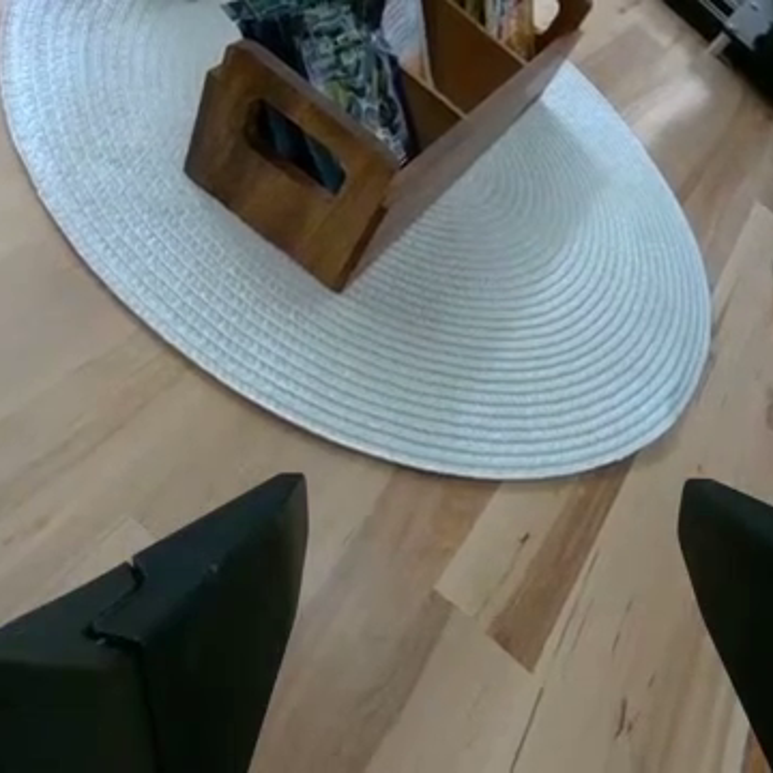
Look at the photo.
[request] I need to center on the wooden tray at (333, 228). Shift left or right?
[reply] left
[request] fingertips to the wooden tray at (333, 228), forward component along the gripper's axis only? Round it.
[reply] Roughly 17 centimetres.
